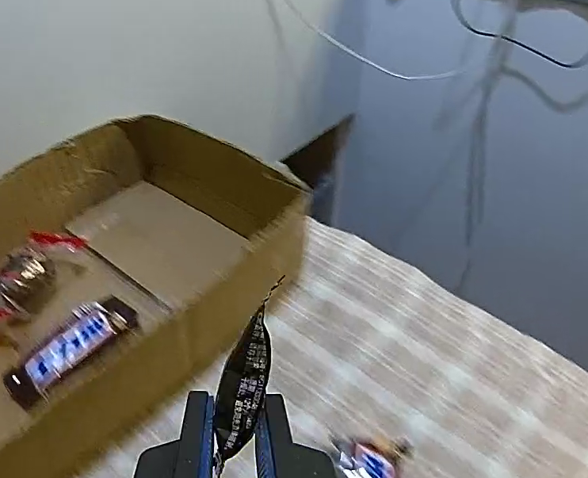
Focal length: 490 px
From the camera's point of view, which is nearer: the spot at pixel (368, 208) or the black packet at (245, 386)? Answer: black packet at (245, 386)
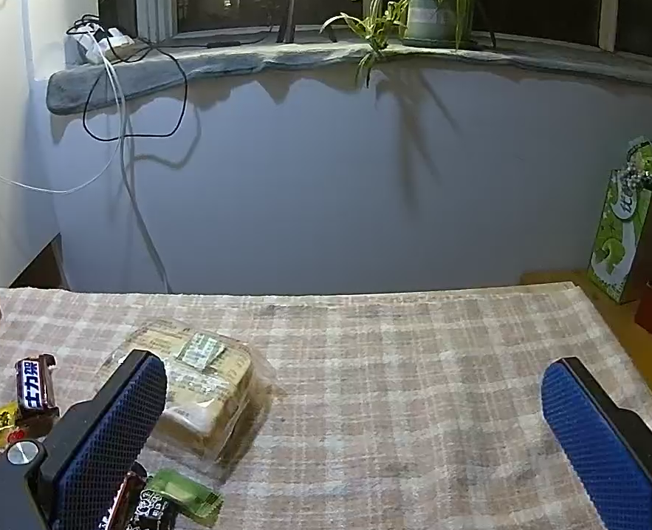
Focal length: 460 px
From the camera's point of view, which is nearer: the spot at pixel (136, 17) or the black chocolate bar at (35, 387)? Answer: black chocolate bar at (35, 387)
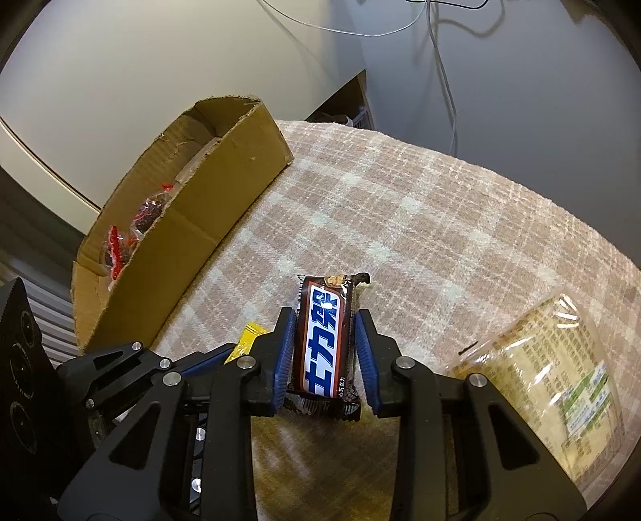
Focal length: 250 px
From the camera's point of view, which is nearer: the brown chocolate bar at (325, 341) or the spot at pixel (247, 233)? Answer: brown chocolate bar at (325, 341)
